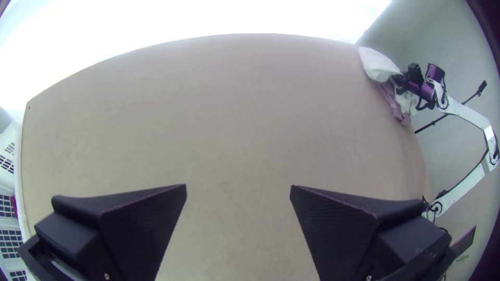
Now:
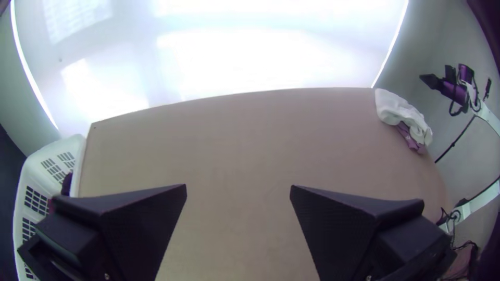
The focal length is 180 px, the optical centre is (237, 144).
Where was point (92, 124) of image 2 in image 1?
[27, 104]
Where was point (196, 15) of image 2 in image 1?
out of view
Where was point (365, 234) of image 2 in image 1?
on the gripper
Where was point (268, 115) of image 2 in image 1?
[229, 65]
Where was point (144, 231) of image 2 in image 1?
on the gripper
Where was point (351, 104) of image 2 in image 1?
[335, 60]
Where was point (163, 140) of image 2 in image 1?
[93, 112]
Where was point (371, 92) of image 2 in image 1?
[357, 50]
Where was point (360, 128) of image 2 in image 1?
[345, 90]
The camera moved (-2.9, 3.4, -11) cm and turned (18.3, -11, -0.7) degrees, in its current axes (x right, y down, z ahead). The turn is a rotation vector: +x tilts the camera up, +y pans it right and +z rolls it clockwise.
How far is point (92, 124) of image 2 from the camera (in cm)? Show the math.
Same point in image 1: (27, 104)
Lens distortion: too large to triangulate
Depth ~ 41.1 cm
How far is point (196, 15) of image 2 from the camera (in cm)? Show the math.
Same point in image 1: out of view, so can't triangulate
Depth ~ 46.6 cm
